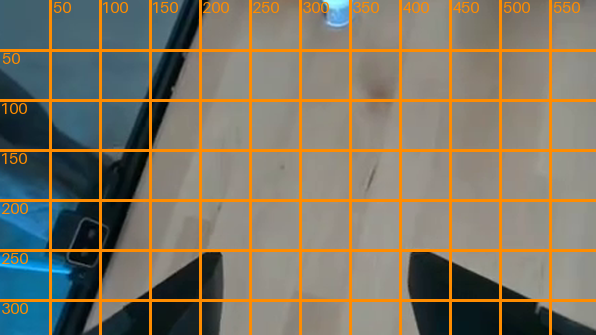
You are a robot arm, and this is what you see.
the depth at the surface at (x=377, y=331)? 38 cm
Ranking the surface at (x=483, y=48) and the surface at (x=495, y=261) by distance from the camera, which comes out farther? the surface at (x=483, y=48)
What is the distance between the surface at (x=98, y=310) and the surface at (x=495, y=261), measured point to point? 38 cm
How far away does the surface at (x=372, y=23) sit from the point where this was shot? 49 cm
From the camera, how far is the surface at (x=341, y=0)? 45 cm
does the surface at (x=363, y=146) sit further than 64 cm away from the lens no
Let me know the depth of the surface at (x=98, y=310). 42 cm
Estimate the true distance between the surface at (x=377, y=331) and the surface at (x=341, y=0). 32 cm
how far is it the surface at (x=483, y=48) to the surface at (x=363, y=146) 16 cm
